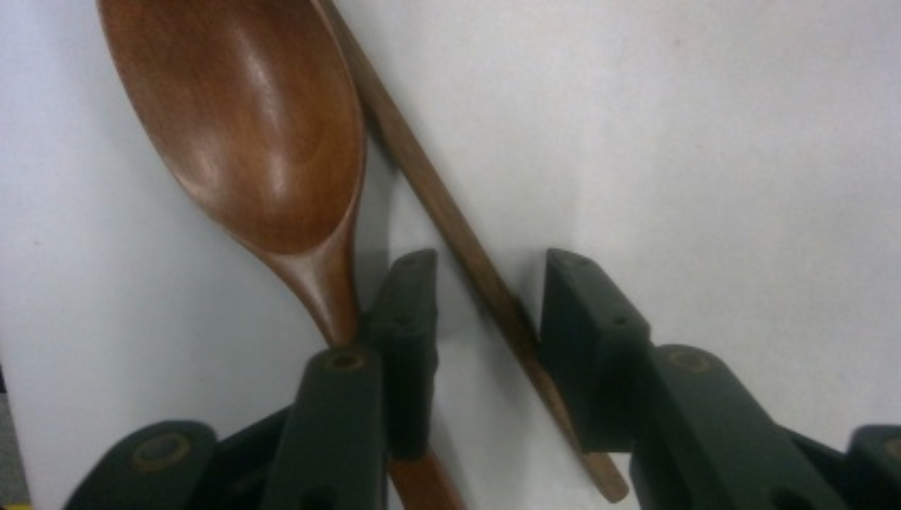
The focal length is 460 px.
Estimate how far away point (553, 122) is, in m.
0.101
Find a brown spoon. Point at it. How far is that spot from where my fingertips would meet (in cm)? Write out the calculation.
Where the fingertips would meet: at (486, 282), depth ≈ 11.2 cm
Brown spoon: at (236, 77), depth ≈ 8.2 cm
Ahead = object depth - fingertip depth = 8.2 - 11.2 = -3.0 cm
Right of the fingertips ≈ -4.7 cm
Down from the fingertips ≈ -3.8 cm
Total distance = sqrt(ahead^2 + right^2 + down^2) = sqrt((-3.0)^2 + (-4.7)^2 + (-3.8)^2) = 6.7 cm
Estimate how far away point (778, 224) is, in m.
0.108
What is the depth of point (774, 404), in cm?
11.9
